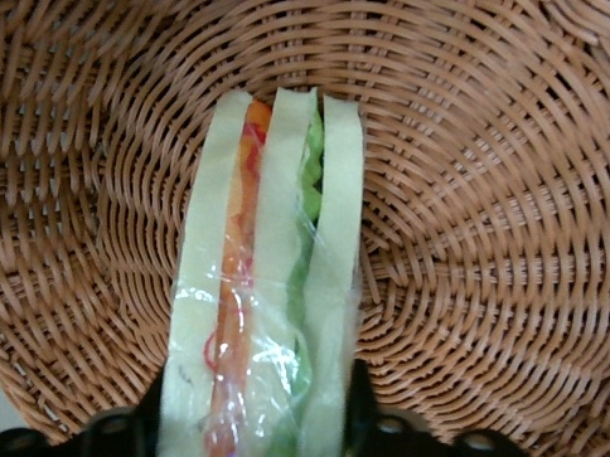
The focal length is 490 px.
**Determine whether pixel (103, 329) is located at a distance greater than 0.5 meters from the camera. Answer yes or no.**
No

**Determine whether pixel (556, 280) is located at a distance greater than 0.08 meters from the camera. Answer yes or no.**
Yes

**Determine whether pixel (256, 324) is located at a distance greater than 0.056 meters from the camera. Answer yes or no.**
Yes

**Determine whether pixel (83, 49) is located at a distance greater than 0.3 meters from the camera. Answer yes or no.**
No

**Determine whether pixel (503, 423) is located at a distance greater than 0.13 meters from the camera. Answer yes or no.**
Yes

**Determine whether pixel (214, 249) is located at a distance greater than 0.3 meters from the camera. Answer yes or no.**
No

